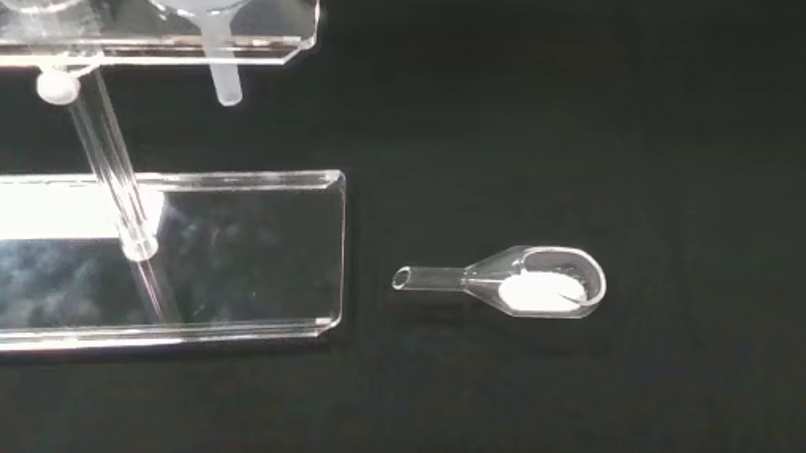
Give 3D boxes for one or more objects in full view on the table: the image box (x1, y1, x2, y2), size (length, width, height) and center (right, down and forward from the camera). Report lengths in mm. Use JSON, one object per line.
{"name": "clear glass scoop", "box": [393, 246, 606, 318], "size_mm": [104, 31, 21], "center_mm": [50, 25, 492]}

